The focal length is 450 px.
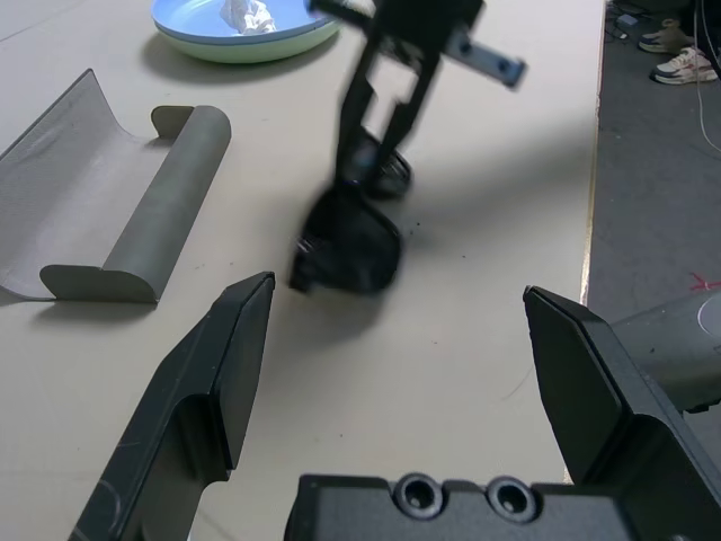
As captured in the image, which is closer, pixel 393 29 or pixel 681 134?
pixel 393 29

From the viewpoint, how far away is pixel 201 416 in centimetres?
8.1

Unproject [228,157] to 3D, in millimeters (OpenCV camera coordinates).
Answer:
(-95, -86, 324)

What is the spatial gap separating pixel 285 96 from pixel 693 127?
1.85 metres

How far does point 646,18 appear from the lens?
2.14 meters

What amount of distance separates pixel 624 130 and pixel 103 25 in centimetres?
174.2

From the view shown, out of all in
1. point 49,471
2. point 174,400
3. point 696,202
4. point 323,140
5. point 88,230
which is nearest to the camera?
point 174,400

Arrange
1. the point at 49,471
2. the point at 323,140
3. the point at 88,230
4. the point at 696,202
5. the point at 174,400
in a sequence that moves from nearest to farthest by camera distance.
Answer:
the point at 174,400, the point at 49,471, the point at 88,230, the point at 323,140, the point at 696,202

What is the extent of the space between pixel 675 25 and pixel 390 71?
88.39 inches

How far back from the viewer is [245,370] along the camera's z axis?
10.0 cm

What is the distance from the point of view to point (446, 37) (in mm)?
211

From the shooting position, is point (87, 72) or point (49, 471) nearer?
point (49, 471)

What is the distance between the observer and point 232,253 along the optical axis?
26.0 cm

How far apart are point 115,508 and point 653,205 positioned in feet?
5.38

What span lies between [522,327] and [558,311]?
122 mm

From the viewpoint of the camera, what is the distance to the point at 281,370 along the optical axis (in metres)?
0.21

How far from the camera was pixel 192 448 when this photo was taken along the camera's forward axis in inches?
3.22

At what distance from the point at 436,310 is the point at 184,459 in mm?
167

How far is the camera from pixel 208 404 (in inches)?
3.13

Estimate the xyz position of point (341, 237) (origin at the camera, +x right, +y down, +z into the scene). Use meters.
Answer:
(-0.008, -0.019, 0.226)

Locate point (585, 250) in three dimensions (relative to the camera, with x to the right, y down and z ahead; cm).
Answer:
(13.0, -1.4, 25.1)

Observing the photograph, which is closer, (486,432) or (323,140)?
(486,432)

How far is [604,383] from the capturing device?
0.08 m
